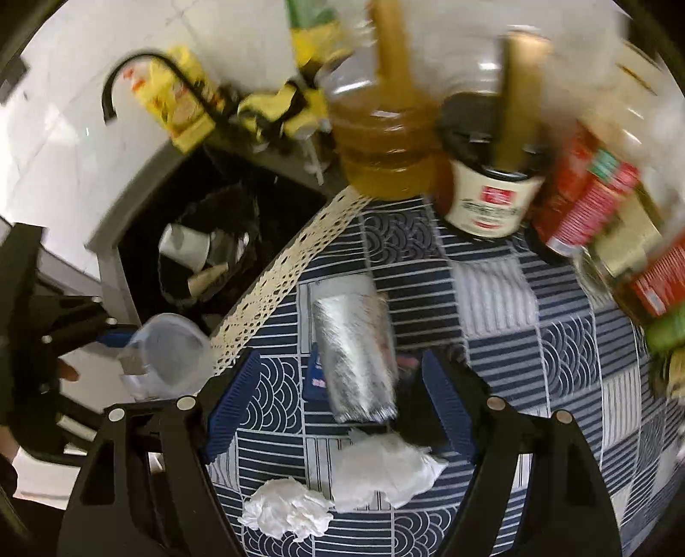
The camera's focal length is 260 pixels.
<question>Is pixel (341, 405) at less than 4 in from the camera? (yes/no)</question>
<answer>No</answer>
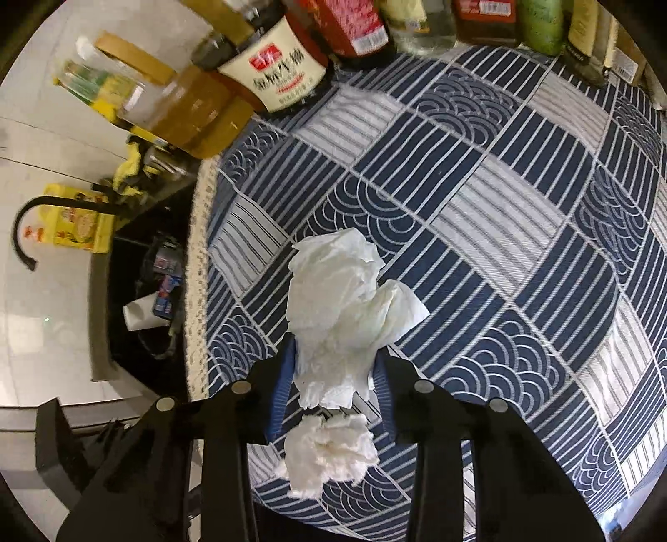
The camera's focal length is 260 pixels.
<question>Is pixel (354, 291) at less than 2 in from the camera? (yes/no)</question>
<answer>No</answer>
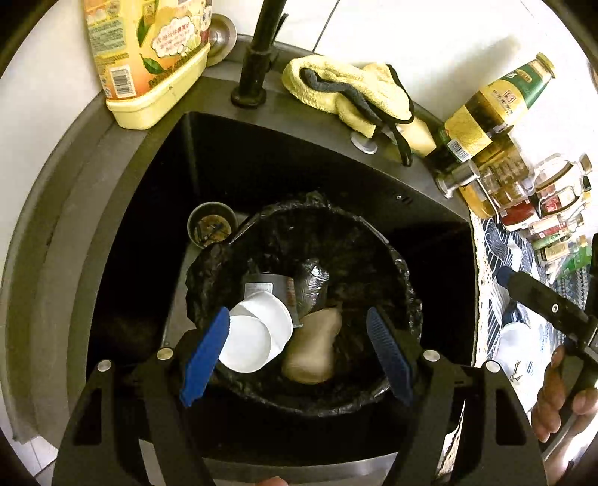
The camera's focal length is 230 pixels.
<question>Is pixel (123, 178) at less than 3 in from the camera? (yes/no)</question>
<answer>No</answer>
